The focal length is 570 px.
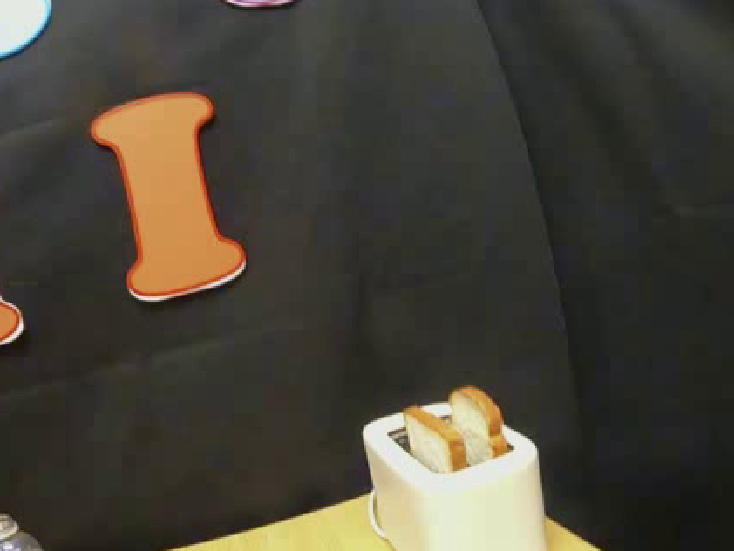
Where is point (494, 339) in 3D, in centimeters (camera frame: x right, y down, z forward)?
(19.9, 11.0, 84.9)

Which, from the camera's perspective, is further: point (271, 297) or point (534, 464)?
point (271, 297)

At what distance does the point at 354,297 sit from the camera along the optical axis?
78.5 centimetres

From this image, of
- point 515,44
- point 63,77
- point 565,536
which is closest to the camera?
point 565,536

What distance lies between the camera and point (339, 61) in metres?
0.774

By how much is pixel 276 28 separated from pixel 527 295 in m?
0.604

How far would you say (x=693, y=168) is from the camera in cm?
61.6

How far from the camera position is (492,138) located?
84.6 cm

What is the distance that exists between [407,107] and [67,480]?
2.607 feet

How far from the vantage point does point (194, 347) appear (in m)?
0.720

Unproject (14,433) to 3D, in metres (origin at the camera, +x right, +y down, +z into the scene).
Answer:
(-0.494, 0.240, 0.641)

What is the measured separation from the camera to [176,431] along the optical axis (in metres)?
0.713

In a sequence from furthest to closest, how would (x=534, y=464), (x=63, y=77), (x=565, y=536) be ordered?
(x=63, y=77)
(x=565, y=536)
(x=534, y=464)

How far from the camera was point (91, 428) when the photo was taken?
2.218 ft

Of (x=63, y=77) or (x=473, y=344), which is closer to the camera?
(x=63, y=77)

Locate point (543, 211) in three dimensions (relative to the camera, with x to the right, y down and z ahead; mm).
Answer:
(284, -120, 868)

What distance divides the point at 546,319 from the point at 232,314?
19.49 inches

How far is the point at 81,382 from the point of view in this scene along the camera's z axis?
67.3 cm

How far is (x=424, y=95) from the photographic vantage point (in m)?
0.812

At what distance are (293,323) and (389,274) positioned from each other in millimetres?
158

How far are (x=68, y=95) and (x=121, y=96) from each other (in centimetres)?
7.7

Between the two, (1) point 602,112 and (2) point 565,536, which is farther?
(1) point 602,112

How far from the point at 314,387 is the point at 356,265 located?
0.204 m
